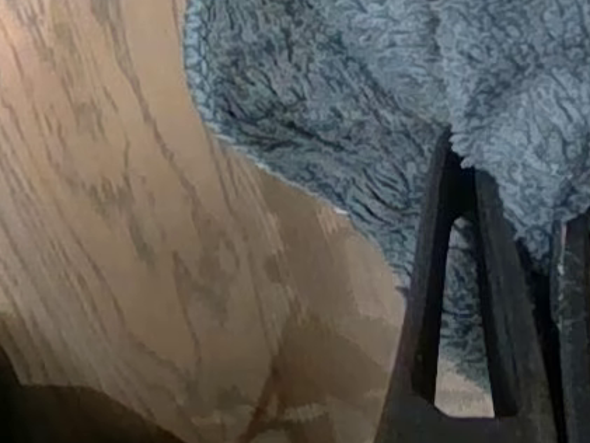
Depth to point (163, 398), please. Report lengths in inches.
about 23.4 inches

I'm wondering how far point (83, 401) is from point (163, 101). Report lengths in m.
about 0.220 metres

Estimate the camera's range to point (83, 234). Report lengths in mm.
about 547 millimetres

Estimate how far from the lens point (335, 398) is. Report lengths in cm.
about 56.7 centimetres

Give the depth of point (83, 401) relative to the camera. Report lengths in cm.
about 60.7 centimetres

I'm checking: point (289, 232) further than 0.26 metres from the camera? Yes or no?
yes

